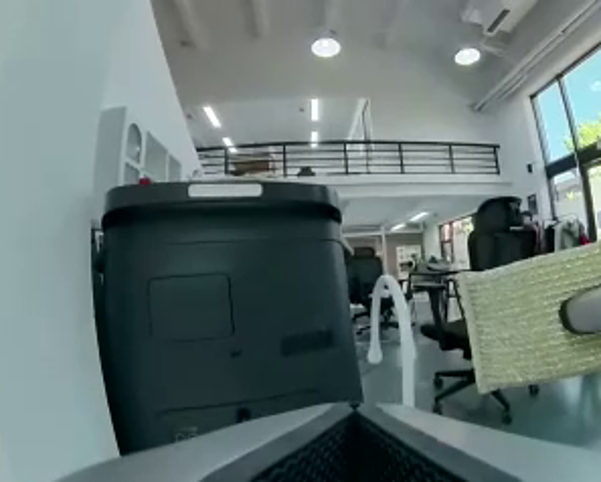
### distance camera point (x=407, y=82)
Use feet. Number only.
18.5

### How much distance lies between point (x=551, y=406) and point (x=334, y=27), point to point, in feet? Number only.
20.7

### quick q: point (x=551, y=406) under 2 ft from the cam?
no

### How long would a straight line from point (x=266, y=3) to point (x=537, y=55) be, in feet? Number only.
16.1

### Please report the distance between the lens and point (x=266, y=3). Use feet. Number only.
15.2

